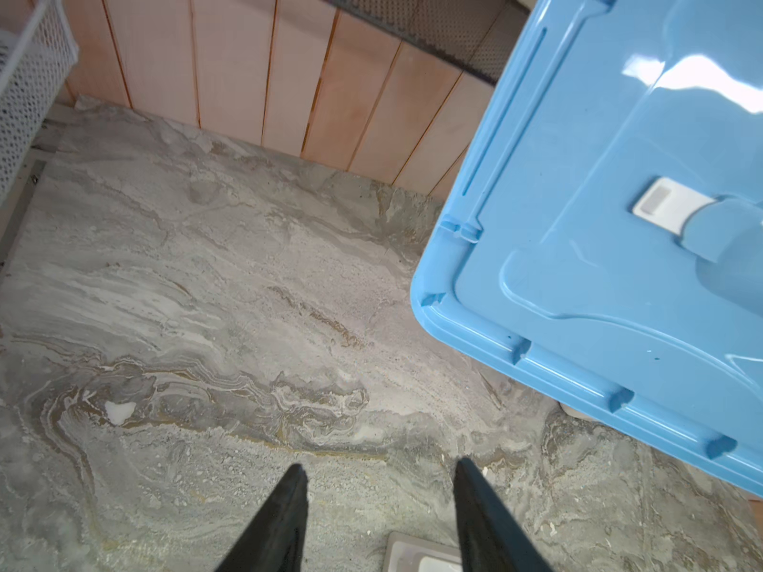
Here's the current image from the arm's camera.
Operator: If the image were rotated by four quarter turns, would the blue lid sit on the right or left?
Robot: Right.
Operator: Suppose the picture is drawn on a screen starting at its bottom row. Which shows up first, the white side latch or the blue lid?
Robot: The blue lid.
